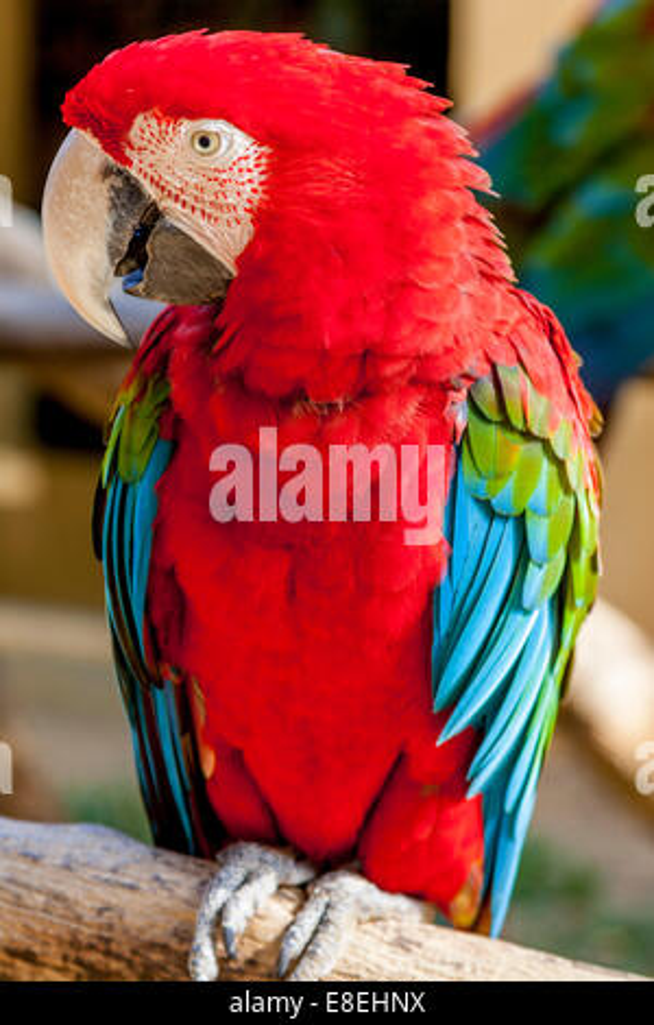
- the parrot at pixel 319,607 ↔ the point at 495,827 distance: 162 mm
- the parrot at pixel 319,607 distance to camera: 702 mm
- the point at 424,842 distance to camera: 788 mm
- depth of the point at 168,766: 791 mm
